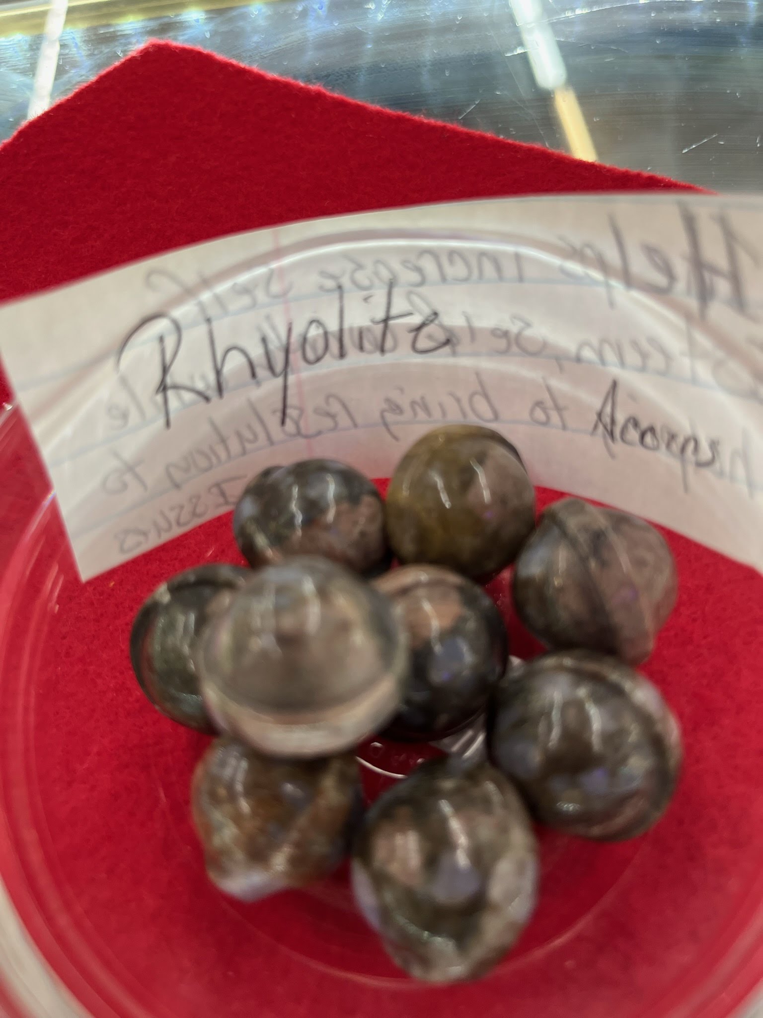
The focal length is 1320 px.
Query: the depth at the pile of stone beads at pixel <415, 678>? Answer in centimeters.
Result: Approximately 15.1 centimeters
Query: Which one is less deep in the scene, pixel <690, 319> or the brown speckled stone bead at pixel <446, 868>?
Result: The brown speckled stone bead at pixel <446, 868>
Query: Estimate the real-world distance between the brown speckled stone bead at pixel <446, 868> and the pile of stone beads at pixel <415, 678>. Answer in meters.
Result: Approximately 0.022 meters
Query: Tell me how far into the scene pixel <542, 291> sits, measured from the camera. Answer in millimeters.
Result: Approximately 167 millimeters
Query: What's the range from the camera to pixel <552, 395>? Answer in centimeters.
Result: Approximately 17.5 centimeters
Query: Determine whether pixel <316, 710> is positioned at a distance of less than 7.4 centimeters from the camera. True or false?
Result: False
